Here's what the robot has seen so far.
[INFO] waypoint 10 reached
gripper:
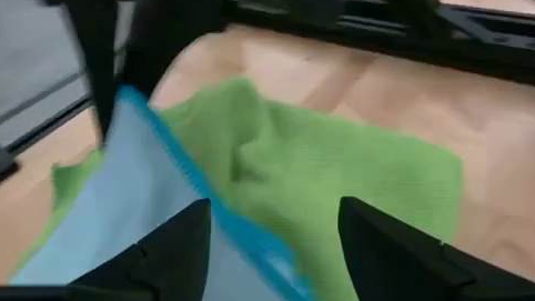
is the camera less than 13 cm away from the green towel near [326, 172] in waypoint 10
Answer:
Nope
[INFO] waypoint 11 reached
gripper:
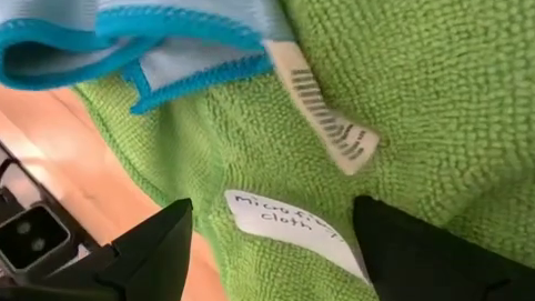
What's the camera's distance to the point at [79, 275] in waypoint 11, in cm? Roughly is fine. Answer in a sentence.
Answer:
Relative to the camera, the point at [79, 275] in waypoint 11 sits at a depth of 6 cm.
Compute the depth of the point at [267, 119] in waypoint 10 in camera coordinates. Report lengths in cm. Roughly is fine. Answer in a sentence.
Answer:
Relative to the camera, the point at [267, 119] in waypoint 10 sits at a depth of 23 cm.
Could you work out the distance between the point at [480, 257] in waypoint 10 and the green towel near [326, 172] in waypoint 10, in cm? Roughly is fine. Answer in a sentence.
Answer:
The straight-line distance between the point at [480, 257] in waypoint 10 and the green towel near [326, 172] in waypoint 10 is 8 cm.
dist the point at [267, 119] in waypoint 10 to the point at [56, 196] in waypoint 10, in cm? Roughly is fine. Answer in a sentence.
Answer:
The straight-line distance between the point at [267, 119] in waypoint 10 and the point at [56, 196] in waypoint 10 is 14 cm.
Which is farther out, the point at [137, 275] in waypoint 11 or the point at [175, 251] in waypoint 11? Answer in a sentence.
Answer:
Of the pair the point at [137, 275] in waypoint 11 and the point at [175, 251] in waypoint 11, the one farther out is the point at [175, 251] in waypoint 11.
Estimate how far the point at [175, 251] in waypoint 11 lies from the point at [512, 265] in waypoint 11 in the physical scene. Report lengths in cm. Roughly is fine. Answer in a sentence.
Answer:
Measured point to point, the point at [512, 265] in waypoint 11 and the point at [175, 251] in waypoint 11 are 7 cm apart.
